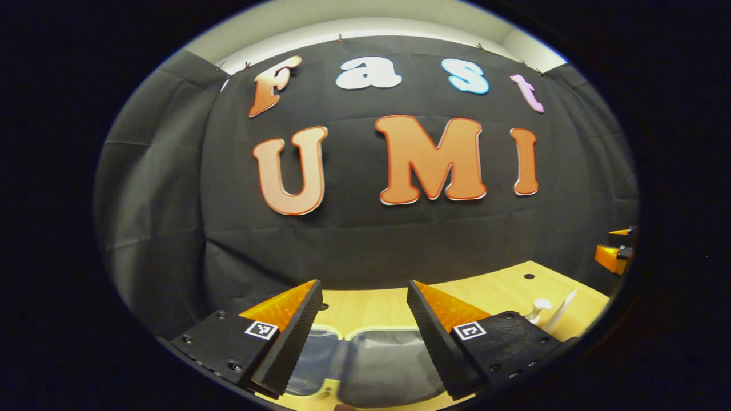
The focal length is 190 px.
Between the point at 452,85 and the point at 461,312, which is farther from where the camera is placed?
the point at 452,85

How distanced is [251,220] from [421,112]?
0.802m

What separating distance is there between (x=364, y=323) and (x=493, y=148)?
84.3cm

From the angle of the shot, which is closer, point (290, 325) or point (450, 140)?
point (290, 325)

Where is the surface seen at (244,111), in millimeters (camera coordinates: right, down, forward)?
(-557, -524, 596)

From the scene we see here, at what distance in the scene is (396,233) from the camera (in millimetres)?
622

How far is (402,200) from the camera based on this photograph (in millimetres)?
588

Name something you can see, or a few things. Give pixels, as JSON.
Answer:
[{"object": "open suitcase", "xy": [370, 371]}, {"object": "bottle", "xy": [538, 309]}]

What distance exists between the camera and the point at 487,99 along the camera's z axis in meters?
0.481

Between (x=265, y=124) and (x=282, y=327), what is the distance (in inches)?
30.99

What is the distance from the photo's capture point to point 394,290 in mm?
707

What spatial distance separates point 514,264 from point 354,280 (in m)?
0.743

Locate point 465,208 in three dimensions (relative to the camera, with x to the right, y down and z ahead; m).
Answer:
(0.362, -0.007, 0.586)

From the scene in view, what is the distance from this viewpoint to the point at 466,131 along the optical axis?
1.719 feet

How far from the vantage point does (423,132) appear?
1.771ft

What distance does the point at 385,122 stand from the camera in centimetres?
54.6

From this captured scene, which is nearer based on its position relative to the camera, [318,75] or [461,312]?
[461,312]

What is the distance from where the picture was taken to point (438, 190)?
57.1 cm
